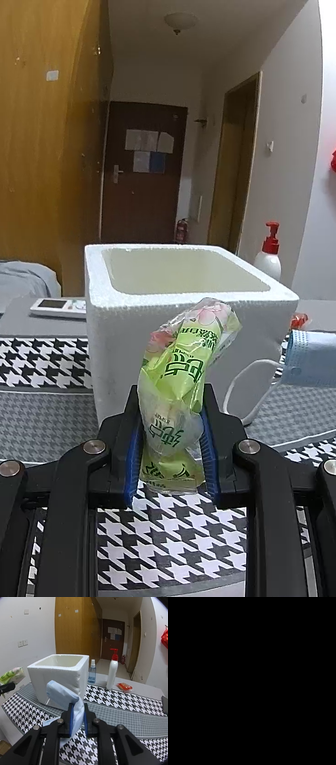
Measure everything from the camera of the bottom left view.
Distance of the blue face mask located at 62,696 from the lens?
Options: 45 centimeters | 86 centimeters | 23 centimeters | 12 centimeters
12 centimeters
Tell me how far into the scene the point at 56,724 sits, measured from the camera.
Options: 7 centimeters | 11 centimeters
7 centimeters
What depth would a depth sensor at the camera report for the point at 32,682?
Options: 41 centimeters | 23 centimeters
23 centimeters
Which is more close to camera, the point at 57,662 or the point at 107,667?
Options: the point at 107,667 | the point at 57,662
the point at 57,662
As seen in the photo, which lies farther from the camera: the point at 42,710 or the point at 110,644?
Options: the point at 42,710 | the point at 110,644
the point at 110,644
The blue face mask located at 62,696 and the point at 56,724: distance?
Options: 23 centimeters | 6 centimeters | 3 centimeters | 12 centimeters
6 centimeters
